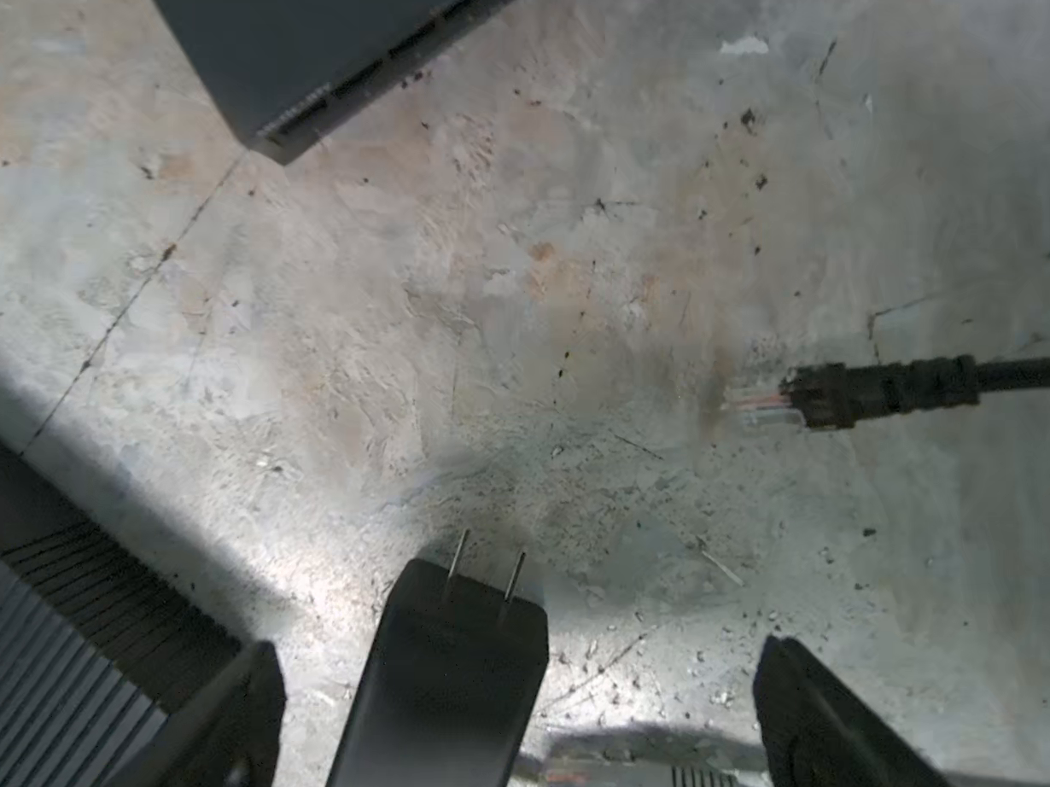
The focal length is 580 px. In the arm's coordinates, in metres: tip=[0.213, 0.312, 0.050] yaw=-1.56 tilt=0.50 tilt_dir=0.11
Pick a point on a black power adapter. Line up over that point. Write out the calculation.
Black power adapter: pixel (458, 648)
Going straight down, the gripper lands at: (522, 573)
Error right in the image ≈ -0.012 m
Error up in the image ≈ -0.008 m
Image right, in the arm's axes = (cos(yaw), sin(yaw)) = (cos(-1.56), sin(-1.56)) = (0.011, -1.000)
Image up, in the arm's axes = (-sin(yaw), cos(yaw)) = (1.000, 0.011)
Move = error right × image right + error up × image up = -0.012 × (0.011, -1.000) + (-0.008) × (1.000, 0.011) = (-0.008, 0.012) m
Target = tip + move = (0.213, 0.312) + (-0.008, 0.012) = (0.205, 0.324) m
Distance to move = √((-0.008)² + 0.012²) = 0.014 m
Lined up before moving (within 0.02 m)? 0.014 < 0.02, so yes
